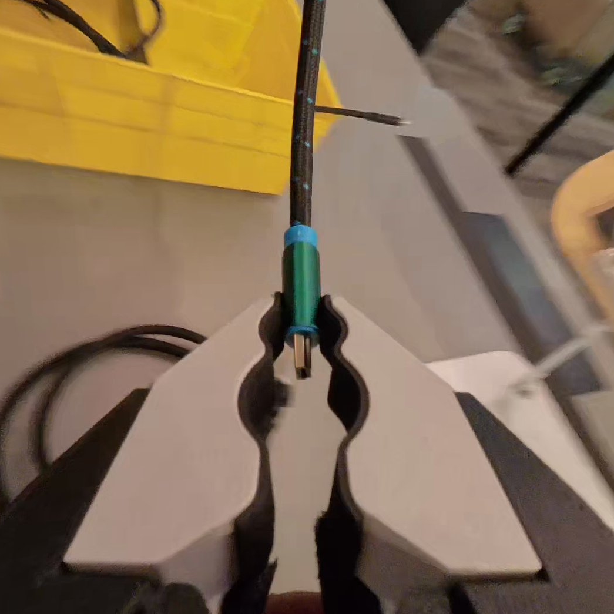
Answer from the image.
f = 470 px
Of the surface at 476,17 and the surface at 71,35, the shallower in depth is the surface at 71,35.
Along the optical axis, the surface at 225,355 is offset behind the surface at 505,470 by three centimetres.
The camera is separated from the surface at 581,99 by one hundred sixty-nine centimetres.
The picture puts the surface at 606,504 at a depth of forty-one centimetres.
Relative to the camera, the surface at 245,227 sits at a depth of forty-three centimetres.
The actual distance between the surface at 581,99 and the surface at 71,35 is close to one hundred seventy-four centimetres.
